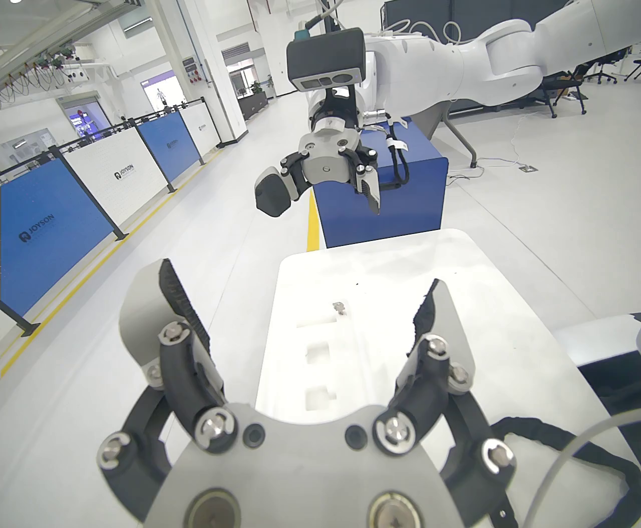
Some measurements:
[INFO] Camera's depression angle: 37 deg
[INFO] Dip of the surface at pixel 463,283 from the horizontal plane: 0 deg
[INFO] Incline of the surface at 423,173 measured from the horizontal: 88 deg
